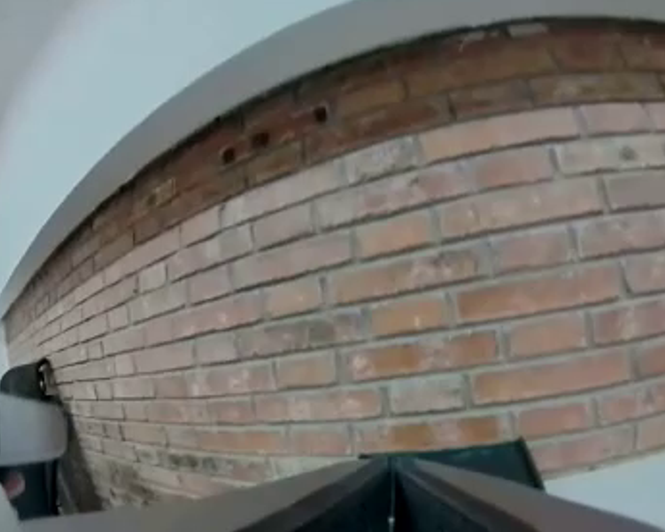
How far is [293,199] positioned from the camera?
1.621ft

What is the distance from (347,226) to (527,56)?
397 mm

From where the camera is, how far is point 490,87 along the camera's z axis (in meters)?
0.378

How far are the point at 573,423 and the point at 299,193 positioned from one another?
54.7 centimetres

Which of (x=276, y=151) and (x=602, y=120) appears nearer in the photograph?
(x=602, y=120)

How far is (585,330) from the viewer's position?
290mm

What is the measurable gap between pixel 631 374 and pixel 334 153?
22.01 inches

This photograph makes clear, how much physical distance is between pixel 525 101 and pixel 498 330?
34.4cm

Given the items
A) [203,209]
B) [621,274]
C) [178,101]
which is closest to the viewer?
[621,274]

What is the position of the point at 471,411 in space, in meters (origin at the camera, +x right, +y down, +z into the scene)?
(0.189, 0.201, 0.340)

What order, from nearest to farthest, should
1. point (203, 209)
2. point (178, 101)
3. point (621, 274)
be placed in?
1. point (621, 274)
2. point (178, 101)
3. point (203, 209)

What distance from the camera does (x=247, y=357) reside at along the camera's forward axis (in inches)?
19.89

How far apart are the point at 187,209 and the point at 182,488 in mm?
653

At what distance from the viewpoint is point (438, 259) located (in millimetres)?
385

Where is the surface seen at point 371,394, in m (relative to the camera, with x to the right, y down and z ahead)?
(0.053, 0.190, 0.404)

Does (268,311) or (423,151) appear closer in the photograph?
(423,151)

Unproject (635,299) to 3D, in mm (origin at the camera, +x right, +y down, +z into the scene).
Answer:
(402, 29, 263)

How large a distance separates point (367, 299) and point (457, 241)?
15.4 centimetres

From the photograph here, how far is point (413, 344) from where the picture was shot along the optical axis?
38.6cm

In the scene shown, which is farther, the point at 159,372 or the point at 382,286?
the point at 159,372

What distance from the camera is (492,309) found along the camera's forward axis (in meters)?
0.347

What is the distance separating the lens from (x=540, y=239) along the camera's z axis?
330mm

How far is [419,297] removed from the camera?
0.391 meters
